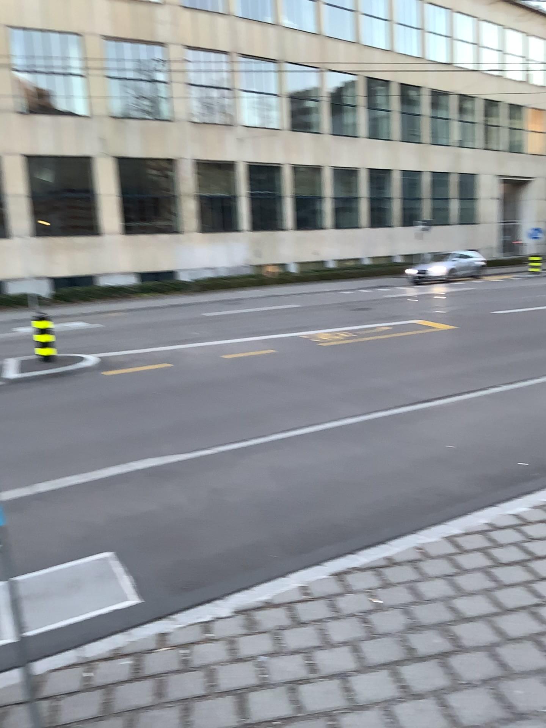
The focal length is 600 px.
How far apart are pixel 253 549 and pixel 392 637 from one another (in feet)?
3.63

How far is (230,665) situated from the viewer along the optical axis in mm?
2432

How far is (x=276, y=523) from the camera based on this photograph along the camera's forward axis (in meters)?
3.77

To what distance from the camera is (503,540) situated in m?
3.27

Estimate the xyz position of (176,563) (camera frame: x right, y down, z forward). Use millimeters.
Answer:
(-530, 1150, 3352)

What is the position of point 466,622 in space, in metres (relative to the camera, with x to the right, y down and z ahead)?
(0.83, 1.13, 2.57)

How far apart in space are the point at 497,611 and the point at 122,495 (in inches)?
110

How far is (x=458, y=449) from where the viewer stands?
4.83 m

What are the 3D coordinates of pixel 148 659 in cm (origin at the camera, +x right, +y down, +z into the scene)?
(-52, 127, 252)

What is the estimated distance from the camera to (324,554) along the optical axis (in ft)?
10.8

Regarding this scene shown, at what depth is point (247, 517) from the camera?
3.89 metres

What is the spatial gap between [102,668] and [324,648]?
92 cm

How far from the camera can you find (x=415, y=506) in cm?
385

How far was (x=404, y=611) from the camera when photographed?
2705 millimetres

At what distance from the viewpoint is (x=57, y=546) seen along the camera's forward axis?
3.68 meters
